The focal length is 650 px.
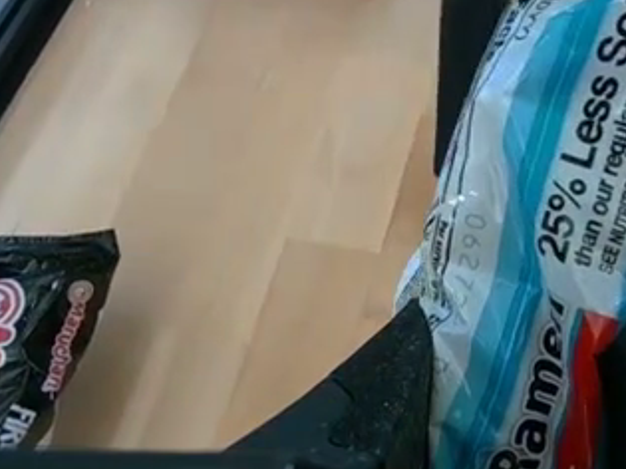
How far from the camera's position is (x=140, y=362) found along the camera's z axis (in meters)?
0.32

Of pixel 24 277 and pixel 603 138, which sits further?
pixel 24 277

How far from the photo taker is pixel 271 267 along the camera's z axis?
12.52 inches

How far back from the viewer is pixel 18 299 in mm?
274

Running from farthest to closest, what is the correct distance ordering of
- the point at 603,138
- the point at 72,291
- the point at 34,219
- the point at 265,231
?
1. the point at 34,219
2. the point at 265,231
3. the point at 72,291
4. the point at 603,138

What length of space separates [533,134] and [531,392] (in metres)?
0.04

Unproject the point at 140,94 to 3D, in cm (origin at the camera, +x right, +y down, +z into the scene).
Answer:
(-9.6, -8.0, 39.0)

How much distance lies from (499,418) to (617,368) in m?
0.02

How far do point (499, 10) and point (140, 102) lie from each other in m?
0.29

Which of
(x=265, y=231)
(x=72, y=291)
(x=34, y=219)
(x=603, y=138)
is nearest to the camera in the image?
(x=603, y=138)

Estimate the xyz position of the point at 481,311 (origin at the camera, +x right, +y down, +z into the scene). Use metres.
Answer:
(0.023, 0.011, 0.086)

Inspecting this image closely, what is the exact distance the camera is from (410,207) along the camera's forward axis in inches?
12.11

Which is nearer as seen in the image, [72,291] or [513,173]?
[513,173]

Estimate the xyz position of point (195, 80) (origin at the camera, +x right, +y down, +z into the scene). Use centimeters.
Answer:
(-6.4, -8.8, 38.2)

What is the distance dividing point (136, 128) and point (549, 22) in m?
0.32

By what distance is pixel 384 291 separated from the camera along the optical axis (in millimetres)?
295

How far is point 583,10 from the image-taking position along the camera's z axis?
79mm

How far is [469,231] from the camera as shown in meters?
0.09

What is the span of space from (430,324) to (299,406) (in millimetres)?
27

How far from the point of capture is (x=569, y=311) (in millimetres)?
82

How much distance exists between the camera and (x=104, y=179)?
370mm

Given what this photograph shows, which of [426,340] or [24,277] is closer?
[426,340]
